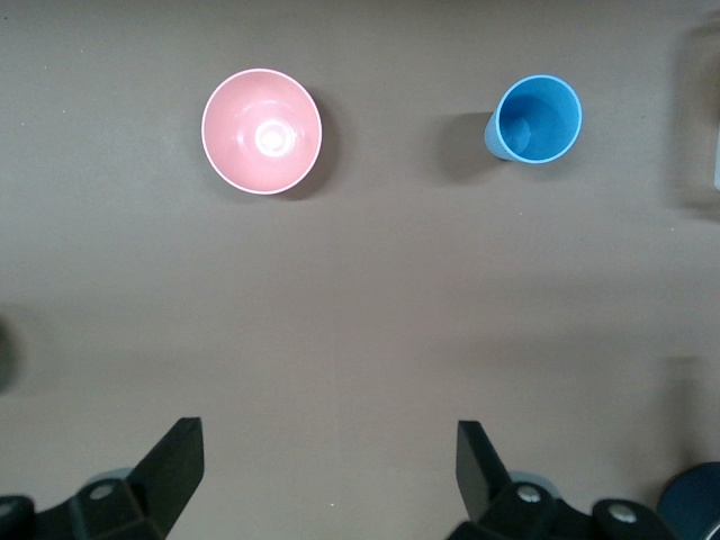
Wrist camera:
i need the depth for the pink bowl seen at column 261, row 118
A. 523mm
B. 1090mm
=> A
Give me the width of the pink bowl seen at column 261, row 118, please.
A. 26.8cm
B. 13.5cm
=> B
